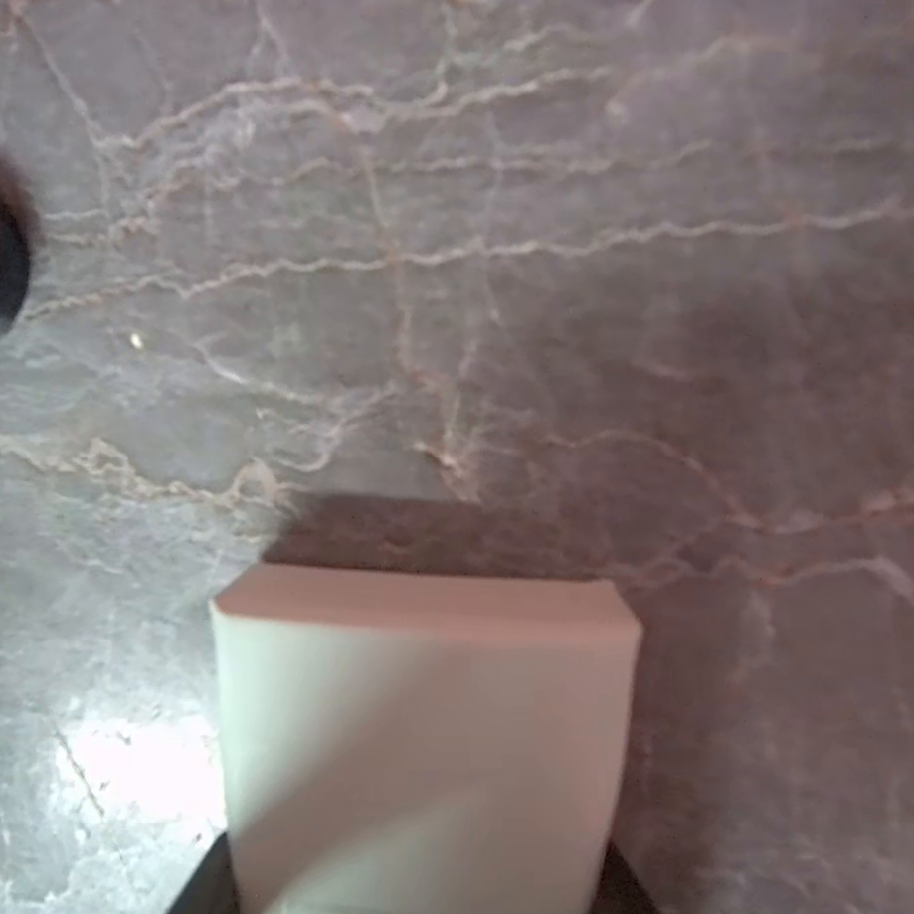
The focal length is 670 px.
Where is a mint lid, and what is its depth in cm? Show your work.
Pixel: (423, 695)
Opposite edges: (228, 832), (610, 832)
Size in pixels = 610 - 228 = 382 px
Actual size ≈ 4.6 cm
Depth = focal length · actual size / size in pixels = 670 · 4.6 / 382 = 8.1 cm
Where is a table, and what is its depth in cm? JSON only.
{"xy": [794, 321], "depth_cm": 8.5}
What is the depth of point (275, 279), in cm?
9.3
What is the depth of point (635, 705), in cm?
9.3
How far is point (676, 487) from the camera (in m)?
0.089
